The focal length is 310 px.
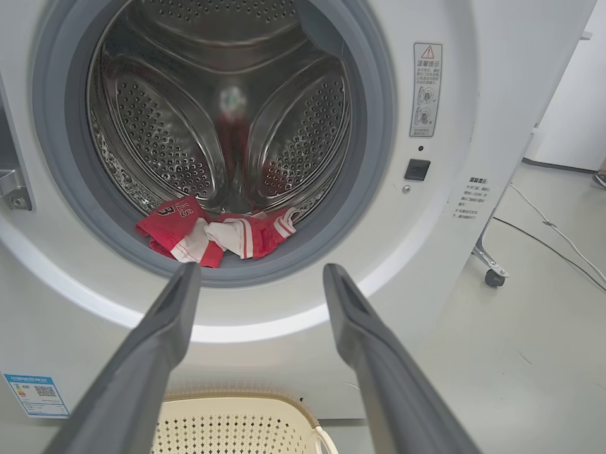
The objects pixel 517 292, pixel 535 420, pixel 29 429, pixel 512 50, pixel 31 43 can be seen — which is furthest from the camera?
pixel 517 292

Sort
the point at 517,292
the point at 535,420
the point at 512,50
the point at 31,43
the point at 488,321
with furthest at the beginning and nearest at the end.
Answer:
the point at 517,292
the point at 488,321
the point at 535,420
the point at 512,50
the point at 31,43

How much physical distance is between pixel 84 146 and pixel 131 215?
0.295ft

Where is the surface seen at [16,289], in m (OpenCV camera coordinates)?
(-0.314, 0.068, 0.296)

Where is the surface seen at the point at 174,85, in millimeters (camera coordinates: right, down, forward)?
(-238, -264, 560)

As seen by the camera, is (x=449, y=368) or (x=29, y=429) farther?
(x=449, y=368)

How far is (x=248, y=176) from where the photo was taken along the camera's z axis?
66.5cm

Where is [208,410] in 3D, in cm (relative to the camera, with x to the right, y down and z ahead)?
(-13.3, 26.3, 41.2)

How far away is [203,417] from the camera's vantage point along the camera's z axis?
0.416 metres

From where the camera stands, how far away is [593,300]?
3.733 feet

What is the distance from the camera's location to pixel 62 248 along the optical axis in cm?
30.4

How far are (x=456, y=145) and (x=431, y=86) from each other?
6.2 centimetres

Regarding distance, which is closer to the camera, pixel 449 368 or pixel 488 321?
pixel 449 368

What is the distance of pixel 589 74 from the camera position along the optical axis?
2701mm

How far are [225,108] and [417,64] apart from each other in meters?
0.409

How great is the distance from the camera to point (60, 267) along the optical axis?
313 millimetres

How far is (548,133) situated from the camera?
117.34 inches

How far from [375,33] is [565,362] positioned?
0.981 m

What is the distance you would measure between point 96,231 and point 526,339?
3.462ft

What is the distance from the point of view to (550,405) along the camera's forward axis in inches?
27.27

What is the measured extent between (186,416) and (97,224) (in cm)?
29.7

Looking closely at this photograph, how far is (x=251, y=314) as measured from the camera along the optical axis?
389mm
